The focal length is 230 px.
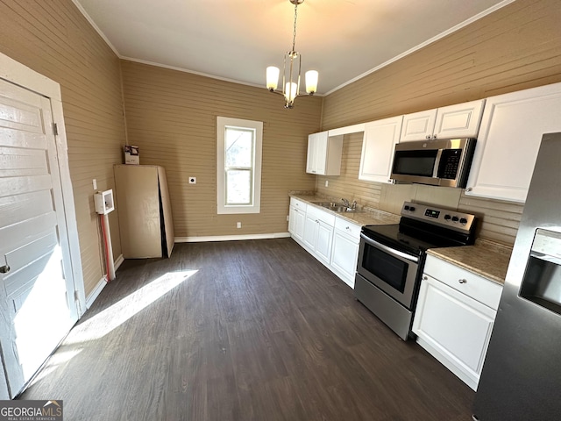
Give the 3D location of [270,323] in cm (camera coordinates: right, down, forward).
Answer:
(-10, 114, 231)

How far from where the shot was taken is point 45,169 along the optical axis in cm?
177

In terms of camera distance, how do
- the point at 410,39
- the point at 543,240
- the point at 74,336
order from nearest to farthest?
the point at 543,240, the point at 74,336, the point at 410,39

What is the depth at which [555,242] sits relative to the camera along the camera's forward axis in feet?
3.72

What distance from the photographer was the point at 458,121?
6.50ft

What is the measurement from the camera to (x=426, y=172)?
2.20 m

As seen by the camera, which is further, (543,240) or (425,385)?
(425,385)

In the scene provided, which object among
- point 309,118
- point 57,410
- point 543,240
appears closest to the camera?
point 543,240

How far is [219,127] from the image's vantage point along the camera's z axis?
4129 mm

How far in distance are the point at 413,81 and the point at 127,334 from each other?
405 cm

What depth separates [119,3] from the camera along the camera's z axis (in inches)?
86.7

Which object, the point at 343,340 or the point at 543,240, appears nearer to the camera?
the point at 543,240

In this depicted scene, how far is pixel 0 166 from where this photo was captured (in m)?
1.37

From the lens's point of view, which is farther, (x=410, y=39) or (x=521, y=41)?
(x=410, y=39)

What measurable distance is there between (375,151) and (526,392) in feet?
7.95

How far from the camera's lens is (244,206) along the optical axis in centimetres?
459

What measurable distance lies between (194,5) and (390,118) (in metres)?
2.33

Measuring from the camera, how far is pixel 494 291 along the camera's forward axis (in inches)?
59.0

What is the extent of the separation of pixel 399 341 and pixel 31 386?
9.40 ft

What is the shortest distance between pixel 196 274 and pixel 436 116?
11.0ft

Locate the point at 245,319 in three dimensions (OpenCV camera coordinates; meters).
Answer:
(-0.35, 1.12, 2.35)

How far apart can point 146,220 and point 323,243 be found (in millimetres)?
2752

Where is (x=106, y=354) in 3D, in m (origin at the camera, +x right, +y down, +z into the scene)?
(-1.40, 1.16, 1.85)
